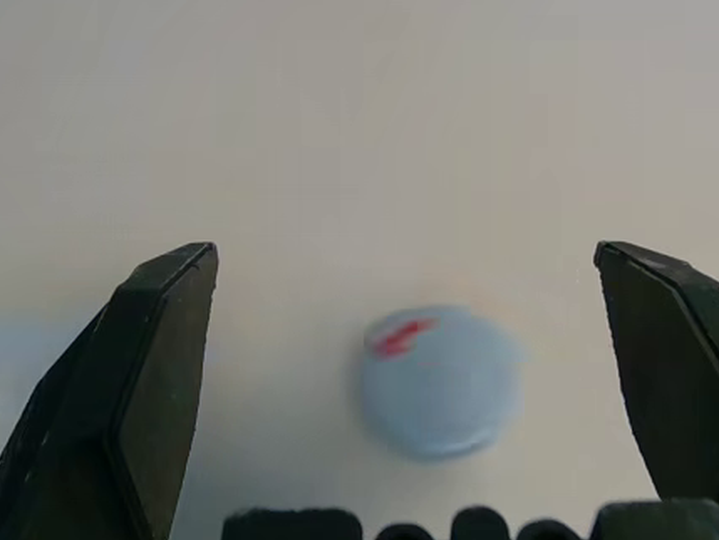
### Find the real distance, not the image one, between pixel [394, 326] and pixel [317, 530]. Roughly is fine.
14 centimeters

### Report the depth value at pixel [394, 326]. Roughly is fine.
20 centimeters

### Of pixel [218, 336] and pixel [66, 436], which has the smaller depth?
Pixel [66, 436]

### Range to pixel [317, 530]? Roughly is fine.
6 centimeters

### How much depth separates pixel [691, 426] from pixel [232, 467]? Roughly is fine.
9 centimeters

